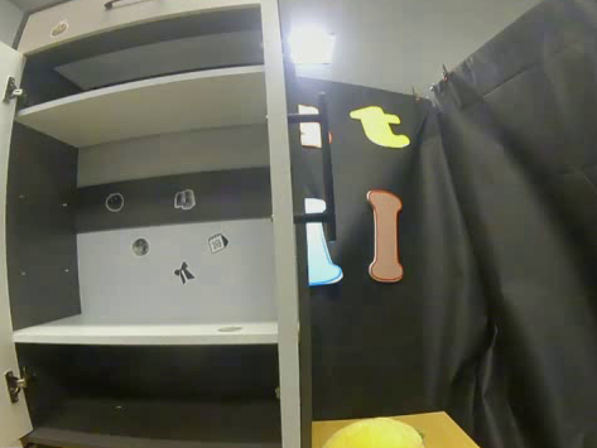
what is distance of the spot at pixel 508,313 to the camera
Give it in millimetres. 1064 mm
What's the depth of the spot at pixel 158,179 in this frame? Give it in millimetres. 839 mm
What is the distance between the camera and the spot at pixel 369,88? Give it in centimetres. 144.9 cm
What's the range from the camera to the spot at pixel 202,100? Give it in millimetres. 674 mm
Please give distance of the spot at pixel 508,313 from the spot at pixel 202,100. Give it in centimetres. 102.6 cm
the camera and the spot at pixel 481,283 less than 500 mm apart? nope
